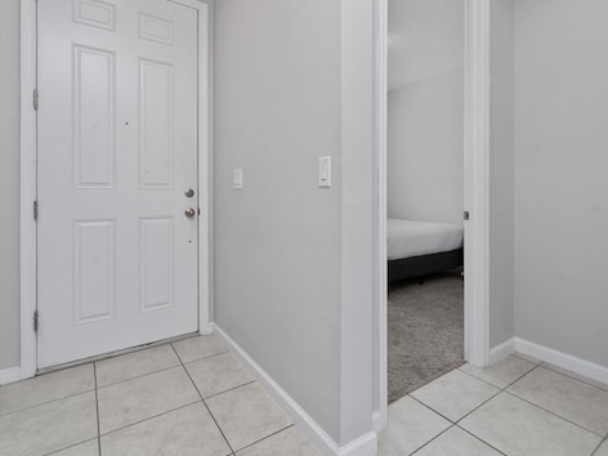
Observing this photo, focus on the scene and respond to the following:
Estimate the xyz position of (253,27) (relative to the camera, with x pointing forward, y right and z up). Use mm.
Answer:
(1834, -266, 1081)

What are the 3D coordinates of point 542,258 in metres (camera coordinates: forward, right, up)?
(1.93, 1.42, -0.18)

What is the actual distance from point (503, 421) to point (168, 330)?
2.01 m

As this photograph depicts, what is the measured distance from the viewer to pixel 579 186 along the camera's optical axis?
174 cm

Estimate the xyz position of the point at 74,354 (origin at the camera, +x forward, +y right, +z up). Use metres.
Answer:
(2.15, -1.31, -0.73)

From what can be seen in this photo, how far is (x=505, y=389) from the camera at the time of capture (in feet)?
5.57

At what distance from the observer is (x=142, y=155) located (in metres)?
2.25

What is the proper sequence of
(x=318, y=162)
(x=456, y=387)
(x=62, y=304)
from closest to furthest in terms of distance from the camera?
(x=318, y=162), (x=456, y=387), (x=62, y=304)

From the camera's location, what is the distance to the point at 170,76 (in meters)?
2.30

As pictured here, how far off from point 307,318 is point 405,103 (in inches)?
178

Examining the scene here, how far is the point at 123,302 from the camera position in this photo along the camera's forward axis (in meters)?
2.27

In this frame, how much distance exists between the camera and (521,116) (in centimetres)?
196

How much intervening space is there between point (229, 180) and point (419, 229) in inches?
86.1

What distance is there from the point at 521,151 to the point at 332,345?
1669 millimetres

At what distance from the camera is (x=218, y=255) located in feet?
8.00

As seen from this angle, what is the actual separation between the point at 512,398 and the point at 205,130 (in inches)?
94.2

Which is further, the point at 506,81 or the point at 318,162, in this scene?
the point at 506,81

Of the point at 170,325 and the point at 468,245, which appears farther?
the point at 170,325

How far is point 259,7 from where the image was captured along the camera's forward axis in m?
1.76

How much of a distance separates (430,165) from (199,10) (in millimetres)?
3455

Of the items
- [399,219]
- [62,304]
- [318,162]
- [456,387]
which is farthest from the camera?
[399,219]

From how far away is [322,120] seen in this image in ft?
4.21

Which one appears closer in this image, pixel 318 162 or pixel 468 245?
pixel 318 162
